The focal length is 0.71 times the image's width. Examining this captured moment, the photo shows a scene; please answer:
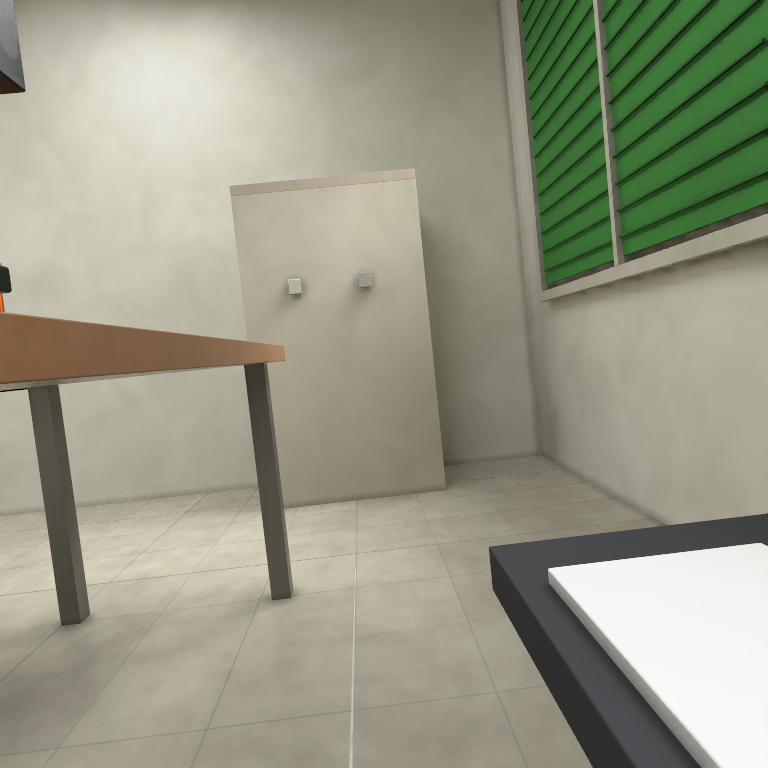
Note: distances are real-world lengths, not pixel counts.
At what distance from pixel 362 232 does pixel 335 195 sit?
22.0cm

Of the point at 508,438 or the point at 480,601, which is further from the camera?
the point at 508,438

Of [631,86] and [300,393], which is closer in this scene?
[631,86]

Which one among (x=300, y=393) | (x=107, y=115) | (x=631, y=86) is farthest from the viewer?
(x=107, y=115)

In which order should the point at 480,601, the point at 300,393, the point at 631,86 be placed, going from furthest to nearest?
the point at 300,393, the point at 631,86, the point at 480,601

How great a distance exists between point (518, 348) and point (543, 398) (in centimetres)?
34.6

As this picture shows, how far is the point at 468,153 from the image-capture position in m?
3.28

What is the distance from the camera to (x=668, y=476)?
1.95 metres

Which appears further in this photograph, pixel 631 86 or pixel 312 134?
pixel 312 134

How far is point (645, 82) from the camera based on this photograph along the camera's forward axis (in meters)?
1.76

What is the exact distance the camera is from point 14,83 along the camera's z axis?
43.0cm

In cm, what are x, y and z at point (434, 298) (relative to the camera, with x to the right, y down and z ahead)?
(30.2, -51.1, 332.1)

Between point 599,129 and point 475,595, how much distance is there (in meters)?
1.74

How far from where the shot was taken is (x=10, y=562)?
2371 millimetres

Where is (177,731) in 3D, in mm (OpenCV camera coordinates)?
(-421, 709, 1134)

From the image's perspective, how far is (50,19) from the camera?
314.7 cm

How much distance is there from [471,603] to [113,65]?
3.43 metres

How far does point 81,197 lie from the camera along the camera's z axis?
10.516 feet

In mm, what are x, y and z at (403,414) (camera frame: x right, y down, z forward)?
(97, 152, 2776)

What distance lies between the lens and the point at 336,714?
1.14 metres

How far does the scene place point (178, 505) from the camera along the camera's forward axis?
121.21 inches

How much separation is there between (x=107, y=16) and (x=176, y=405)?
2.25m

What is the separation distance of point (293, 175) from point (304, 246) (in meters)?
0.78
